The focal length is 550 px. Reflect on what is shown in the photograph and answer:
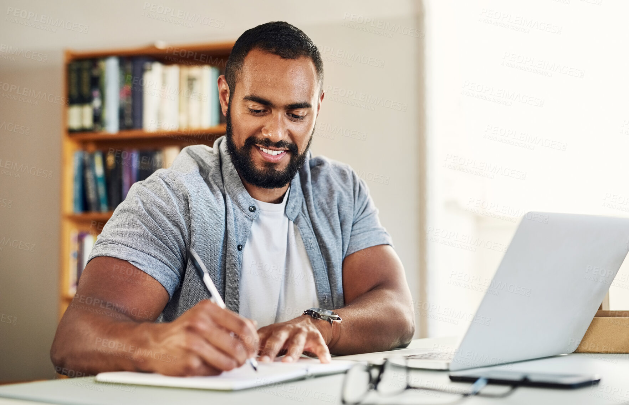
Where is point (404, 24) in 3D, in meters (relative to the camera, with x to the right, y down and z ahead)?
(0.44, -0.87, 2.71)

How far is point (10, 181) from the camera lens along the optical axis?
9.48 ft

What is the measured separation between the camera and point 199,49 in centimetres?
264

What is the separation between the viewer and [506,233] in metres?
2.46

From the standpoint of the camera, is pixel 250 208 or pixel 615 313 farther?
pixel 250 208

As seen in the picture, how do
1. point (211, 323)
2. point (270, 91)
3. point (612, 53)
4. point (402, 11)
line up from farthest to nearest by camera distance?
1. point (402, 11)
2. point (612, 53)
3. point (270, 91)
4. point (211, 323)

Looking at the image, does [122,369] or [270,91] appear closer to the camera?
[122,369]

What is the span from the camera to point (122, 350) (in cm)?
80

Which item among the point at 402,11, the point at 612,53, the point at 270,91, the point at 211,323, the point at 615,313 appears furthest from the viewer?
the point at 402,11

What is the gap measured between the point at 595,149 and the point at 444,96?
713 mm

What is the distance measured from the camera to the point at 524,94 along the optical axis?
7.99 ft

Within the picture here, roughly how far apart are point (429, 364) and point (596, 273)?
31 cm

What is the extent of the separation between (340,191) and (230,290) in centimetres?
45

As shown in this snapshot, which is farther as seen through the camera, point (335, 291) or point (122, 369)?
point (335, 291)

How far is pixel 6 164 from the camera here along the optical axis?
2.89 m

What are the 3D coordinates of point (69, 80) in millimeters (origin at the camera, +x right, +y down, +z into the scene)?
(-1140, -565, 2580)

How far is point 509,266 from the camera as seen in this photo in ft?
2.24

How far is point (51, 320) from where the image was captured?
9.12ft

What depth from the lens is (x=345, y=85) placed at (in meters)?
2.75

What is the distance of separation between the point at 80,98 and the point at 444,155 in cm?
172

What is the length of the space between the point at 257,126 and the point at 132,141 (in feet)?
5.11

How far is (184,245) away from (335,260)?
418 millimetres

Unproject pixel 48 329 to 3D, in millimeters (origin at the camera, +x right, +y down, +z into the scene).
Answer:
(-1340, 640, 2793)
